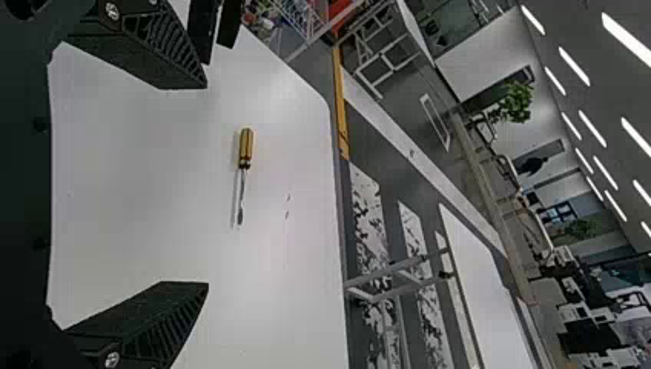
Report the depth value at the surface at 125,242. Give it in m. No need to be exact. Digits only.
0.3
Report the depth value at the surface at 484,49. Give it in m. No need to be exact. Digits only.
8.0
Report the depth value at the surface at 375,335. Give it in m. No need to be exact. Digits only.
1.9
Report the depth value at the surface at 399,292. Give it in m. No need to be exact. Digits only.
1.8
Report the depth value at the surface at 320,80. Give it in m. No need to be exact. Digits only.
2.9
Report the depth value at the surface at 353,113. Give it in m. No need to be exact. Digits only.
3.1
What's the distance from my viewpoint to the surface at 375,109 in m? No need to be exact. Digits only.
3.7
